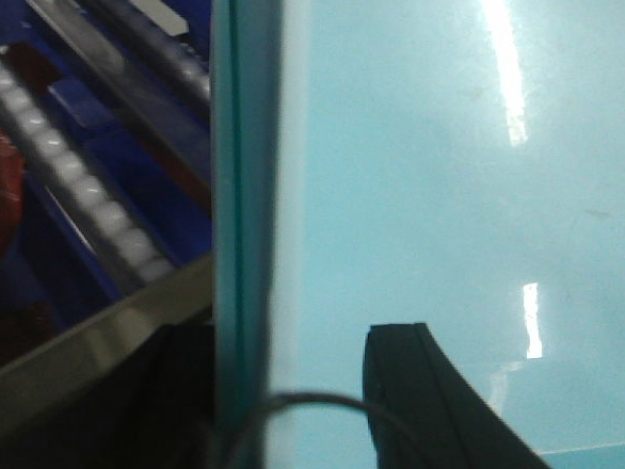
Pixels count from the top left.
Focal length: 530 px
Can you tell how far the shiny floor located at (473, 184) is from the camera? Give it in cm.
17.3 cm.
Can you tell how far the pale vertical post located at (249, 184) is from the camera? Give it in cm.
9.3 cm.
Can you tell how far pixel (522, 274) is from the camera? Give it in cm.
18.6 cm.
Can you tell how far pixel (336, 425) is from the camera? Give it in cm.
18.5 cm.
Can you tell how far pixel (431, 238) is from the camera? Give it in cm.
17.2 cm.
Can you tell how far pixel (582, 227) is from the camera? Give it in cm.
19.4 cm.
